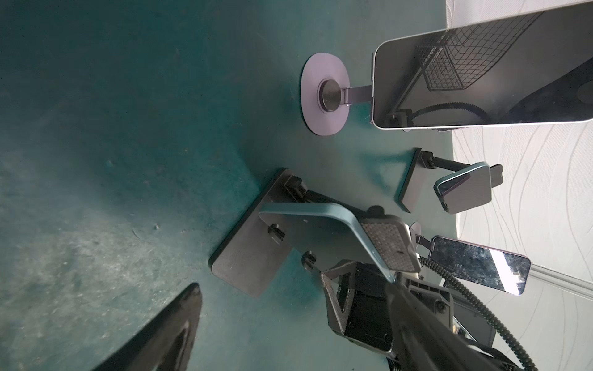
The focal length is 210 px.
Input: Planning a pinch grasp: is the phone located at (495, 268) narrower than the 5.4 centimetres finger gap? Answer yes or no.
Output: No
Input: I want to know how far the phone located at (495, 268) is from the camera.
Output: 38.3 centimetres
